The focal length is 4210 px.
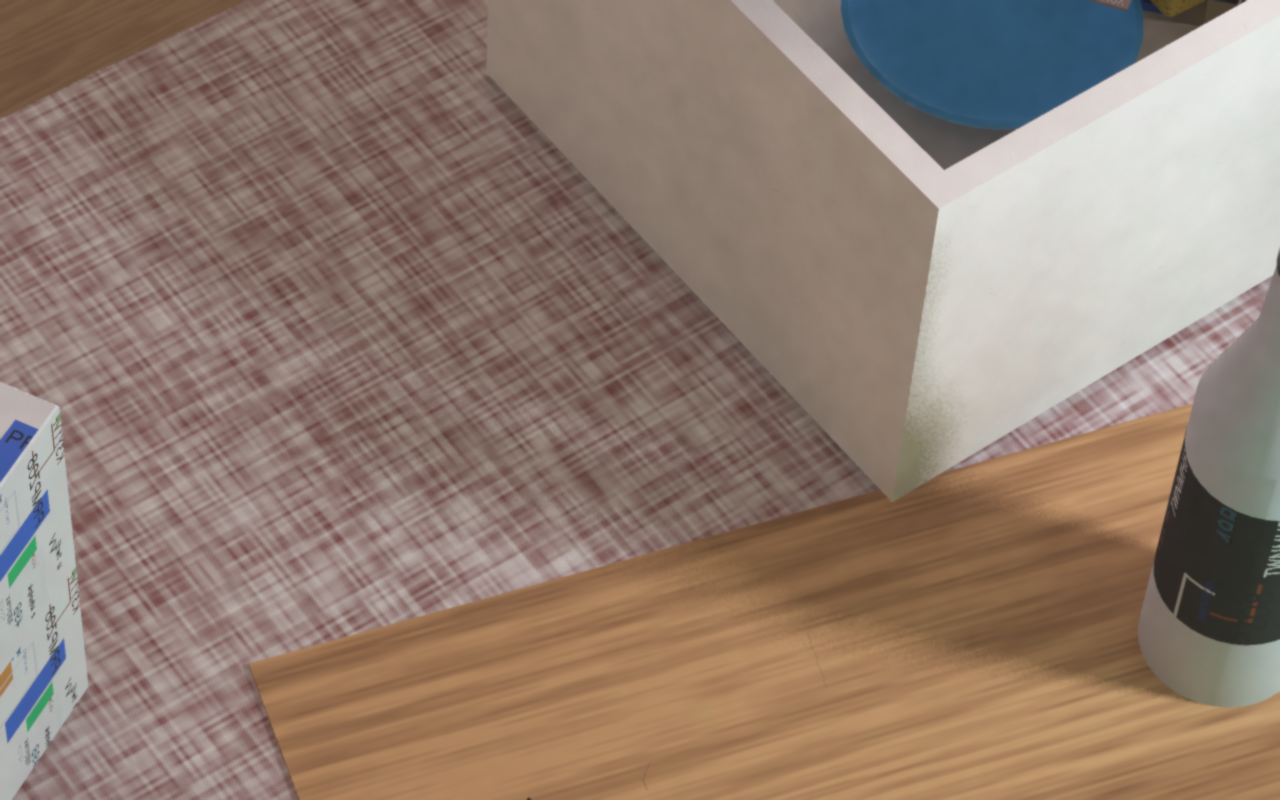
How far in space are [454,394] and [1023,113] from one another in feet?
0.865

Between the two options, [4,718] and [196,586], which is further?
[196,586]

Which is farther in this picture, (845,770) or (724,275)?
(724,275)

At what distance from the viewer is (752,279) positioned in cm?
157.7

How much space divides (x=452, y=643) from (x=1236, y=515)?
0.949 ft

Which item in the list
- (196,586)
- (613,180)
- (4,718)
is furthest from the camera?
(613,180)

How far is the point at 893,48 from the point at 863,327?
210 mm

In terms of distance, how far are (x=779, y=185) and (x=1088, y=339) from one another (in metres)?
0.141

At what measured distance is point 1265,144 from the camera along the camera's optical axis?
5.114 ft

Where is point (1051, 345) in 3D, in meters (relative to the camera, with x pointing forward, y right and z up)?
(1.561, 0.153, 0.020)

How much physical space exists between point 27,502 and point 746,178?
12.30 inches

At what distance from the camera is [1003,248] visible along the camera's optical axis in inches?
58.39

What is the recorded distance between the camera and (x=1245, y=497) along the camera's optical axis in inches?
55.97

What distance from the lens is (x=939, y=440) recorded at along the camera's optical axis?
1.557 m

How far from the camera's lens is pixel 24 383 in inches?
62.39

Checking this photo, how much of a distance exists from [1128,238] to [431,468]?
27.2 cm

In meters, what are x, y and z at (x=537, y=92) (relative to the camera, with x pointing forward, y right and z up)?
(1.657, -0.040, 0.121)

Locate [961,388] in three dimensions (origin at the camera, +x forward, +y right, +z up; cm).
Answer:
(153.9, 11.8, 0.4)

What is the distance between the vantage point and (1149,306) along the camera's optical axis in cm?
159.2

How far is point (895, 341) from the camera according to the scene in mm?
1505

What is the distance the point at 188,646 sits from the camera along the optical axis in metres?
1.516

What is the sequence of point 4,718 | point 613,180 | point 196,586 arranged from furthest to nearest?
point 613,180
point 196,586
point 4,718
